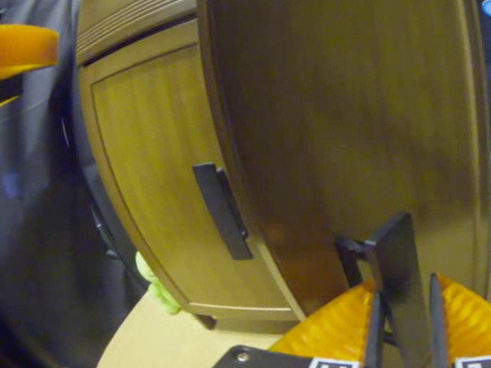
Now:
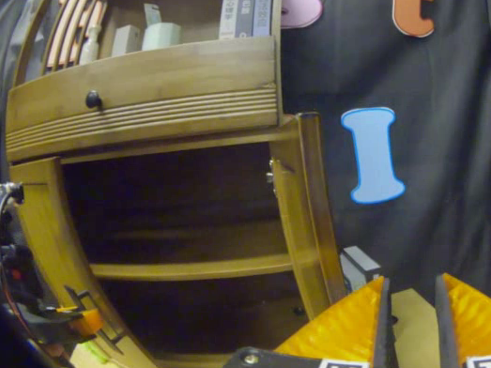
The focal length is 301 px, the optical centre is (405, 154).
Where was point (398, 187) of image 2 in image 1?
out of view
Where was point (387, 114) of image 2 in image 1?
out of view
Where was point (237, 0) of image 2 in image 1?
out of view
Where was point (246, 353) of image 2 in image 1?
on the gripper
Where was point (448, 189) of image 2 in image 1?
out of view
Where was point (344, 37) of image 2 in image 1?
out of view
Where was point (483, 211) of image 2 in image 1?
out of view
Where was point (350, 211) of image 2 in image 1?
out of view
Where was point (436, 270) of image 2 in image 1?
out of view
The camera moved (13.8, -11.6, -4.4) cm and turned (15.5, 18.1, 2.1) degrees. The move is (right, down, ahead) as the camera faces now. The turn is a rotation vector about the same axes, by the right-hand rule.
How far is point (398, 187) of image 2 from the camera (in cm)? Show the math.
Match in image 1: out of view, so can't triangulate
Depth by eye ≈ 89.6 cm
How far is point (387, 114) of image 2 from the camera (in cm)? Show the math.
Match in image 1: out of view, so can't triangulate
Depth by eye ≈ 88.9 cm
